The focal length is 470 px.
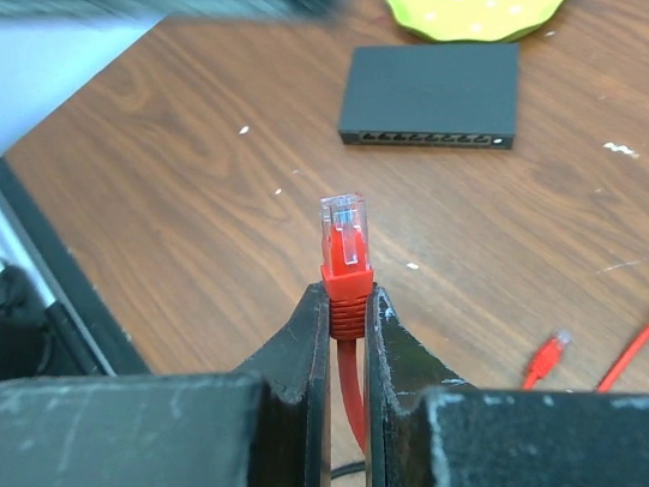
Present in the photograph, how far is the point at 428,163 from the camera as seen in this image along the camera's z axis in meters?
0.43

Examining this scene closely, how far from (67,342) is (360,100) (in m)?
0.36

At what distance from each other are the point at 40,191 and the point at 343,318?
1.741 feet

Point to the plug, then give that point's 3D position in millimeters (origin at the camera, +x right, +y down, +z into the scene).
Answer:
(346, 235), at (6, -2, 125)

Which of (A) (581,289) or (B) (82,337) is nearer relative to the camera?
(A) (581,289)

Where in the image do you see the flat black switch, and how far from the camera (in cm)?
(430,92), 42.7 cm

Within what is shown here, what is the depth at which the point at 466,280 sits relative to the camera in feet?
1.26

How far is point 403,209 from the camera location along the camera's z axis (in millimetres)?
420

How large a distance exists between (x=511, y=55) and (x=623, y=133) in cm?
12.0

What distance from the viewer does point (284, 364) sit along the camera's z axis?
8.8 centimetres

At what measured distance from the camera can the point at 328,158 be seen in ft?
1.51

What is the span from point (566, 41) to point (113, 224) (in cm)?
48.9

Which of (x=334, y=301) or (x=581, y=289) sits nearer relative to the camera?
(x=334, y=301)

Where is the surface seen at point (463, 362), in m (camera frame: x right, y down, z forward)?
(0.108, 0.093, 0.361)

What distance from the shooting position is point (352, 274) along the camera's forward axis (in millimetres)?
128

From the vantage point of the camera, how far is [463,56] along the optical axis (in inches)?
17.01

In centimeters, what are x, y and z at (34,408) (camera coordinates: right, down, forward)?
(-2.0, 1.2, 3.4)

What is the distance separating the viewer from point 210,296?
439mm

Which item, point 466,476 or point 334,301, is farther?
point 334,301
